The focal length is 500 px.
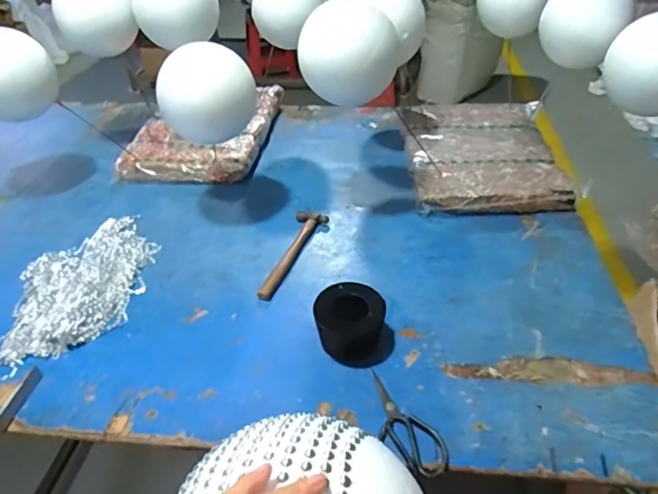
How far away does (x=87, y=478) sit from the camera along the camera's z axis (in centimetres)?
142.0

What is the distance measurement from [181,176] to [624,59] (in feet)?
3.510

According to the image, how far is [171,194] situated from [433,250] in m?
0.688

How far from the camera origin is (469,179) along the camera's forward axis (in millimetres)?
1194

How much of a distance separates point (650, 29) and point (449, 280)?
0.651m

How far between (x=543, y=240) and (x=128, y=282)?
0.880 m

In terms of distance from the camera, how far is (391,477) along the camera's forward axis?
32.6 cm

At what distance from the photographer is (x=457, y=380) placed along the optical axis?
78.9 centimetres

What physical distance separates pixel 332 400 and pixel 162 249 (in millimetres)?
548

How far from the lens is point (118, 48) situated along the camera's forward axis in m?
1.378

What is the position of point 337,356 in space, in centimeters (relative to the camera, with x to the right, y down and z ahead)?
(1.3, 18.3, 82.6)

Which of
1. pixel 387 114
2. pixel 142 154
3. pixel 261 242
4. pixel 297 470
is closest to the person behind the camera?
pixel 297 470

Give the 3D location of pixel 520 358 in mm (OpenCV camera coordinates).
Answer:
(316, 185, 819)

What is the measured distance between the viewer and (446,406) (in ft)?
2.452

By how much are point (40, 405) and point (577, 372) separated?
33.47 inches

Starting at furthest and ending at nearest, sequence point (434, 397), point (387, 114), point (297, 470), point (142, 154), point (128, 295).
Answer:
point (387, 114) → point (142, 154) → point (128, 295) → point (434, 397) → point (297, 470)

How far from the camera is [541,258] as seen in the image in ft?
3.395

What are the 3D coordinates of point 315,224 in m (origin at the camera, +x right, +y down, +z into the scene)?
(-0.031, -0.052, 1.139)

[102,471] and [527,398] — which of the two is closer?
[527,398]

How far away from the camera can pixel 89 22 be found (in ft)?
4.190

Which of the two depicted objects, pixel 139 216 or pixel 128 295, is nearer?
pixel 128 295

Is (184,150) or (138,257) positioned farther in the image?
(184,150)

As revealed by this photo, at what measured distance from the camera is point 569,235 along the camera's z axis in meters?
1.099
